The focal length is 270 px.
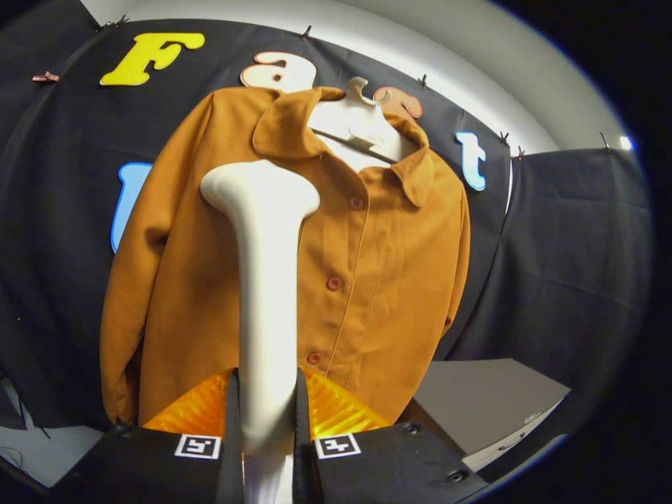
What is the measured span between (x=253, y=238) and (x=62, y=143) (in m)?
0.784

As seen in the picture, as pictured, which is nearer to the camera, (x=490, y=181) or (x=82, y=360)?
(x=82, y=360)

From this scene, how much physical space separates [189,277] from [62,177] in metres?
0.630

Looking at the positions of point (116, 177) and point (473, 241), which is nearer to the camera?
point (116, 177)

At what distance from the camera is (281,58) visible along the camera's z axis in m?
0.608

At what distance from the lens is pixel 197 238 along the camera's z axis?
22.0 centimetres

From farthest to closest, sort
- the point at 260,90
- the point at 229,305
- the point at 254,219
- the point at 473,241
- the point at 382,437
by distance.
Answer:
the point at 473,241 → the point at 260,90 → the point at 229,305 → the point at 254,219 → the point at 382,437

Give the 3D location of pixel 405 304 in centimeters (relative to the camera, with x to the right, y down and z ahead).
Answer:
(8.7, 7.1, 31.1)

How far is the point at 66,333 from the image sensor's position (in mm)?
414

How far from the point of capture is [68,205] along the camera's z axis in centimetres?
39.8

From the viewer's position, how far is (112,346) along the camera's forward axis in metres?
0.183

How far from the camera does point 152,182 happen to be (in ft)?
0.670

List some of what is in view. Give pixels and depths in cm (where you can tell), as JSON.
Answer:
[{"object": "white hanger", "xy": [357, 119]}, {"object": "brown button-up shirt", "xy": [377, 279], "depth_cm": 29.4}, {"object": "white garment steamer", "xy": [265, 279], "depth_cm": 12.3}]

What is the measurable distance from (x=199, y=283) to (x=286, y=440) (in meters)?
0.180

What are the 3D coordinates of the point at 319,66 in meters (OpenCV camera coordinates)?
(-0.001, -0.692, 0.665)

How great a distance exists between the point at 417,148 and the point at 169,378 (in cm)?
44.3

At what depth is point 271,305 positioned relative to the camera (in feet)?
0.393

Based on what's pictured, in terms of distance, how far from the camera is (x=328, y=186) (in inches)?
10.51
